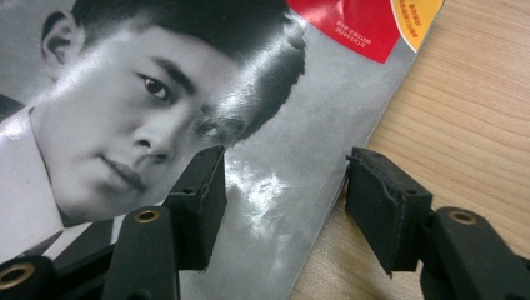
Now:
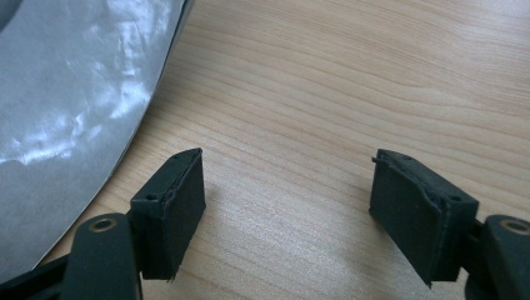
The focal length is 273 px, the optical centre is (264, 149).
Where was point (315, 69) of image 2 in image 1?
[414, 93]
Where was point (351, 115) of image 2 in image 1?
[455, 145]
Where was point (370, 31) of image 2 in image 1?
[473, 57]
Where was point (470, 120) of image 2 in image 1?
out of view
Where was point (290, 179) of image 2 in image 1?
hidden
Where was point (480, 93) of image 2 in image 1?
out of view
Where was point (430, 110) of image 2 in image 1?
out of view
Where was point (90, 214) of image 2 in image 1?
hidden
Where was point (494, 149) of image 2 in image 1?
out of view
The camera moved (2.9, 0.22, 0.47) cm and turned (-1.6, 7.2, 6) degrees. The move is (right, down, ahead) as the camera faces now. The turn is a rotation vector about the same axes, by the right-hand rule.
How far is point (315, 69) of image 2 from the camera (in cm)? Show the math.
Same point in image 1: (414, 93)
Lens distortion: small
Without the rotation = (414, 93) rotated by (1.6, -7.2, -6) degrees = (366, 76)
Parallax in x = 366 - 315 = 51 px
Pixels from centre = 366 - 264 = 102 px
Depth = (focal length * move right - pixels from centre * move ahead) / parallax = (273 * 2.9 - 102 * 0.47) / 51 = (791.7 - 47.94) / 51 = 743.76 / 51 = 14.6 cm
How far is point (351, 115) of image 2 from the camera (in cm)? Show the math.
Same point in image 1: (455, 145)
Lens distortion: small
Without the rotation = (455, 145) rotated by (1.6, -7.2, -6) degrees = (406, 121)
Parallax in x = 406 - 351 = 55 px
Pixels from centre = 406 - 264 = 142 px
Depth = (focal length * move right - pixels from centre * move ahead) / parallax = (273 * 2.9 - 142 * 0.47) / 55 = (791.7 - 66.74) / 55 = 724.96 / 55 = 13.2 cm
